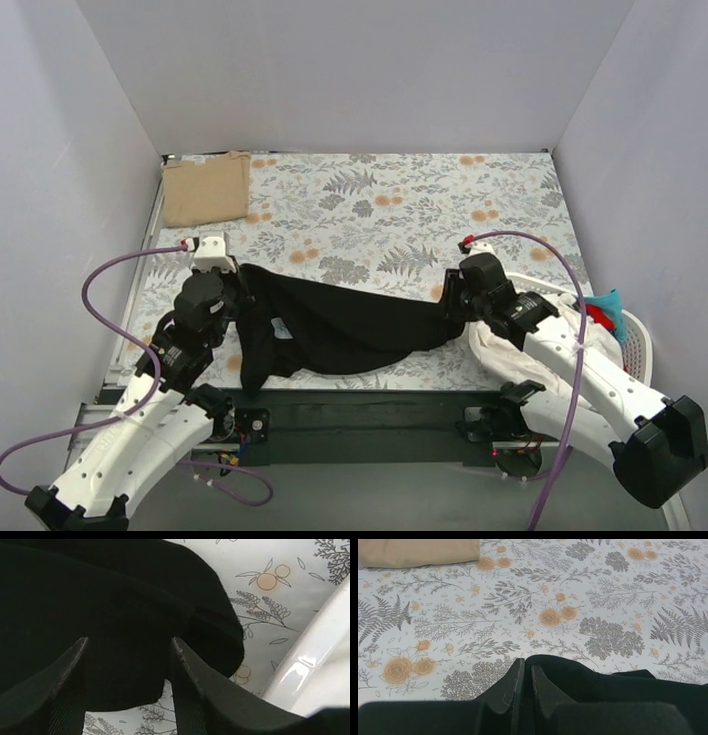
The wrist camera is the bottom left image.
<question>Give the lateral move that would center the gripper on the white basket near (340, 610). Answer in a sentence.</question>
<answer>The left/right gap between the gripper fingers and the white basket near (340, 610) measures 79mm to the right.</answer>
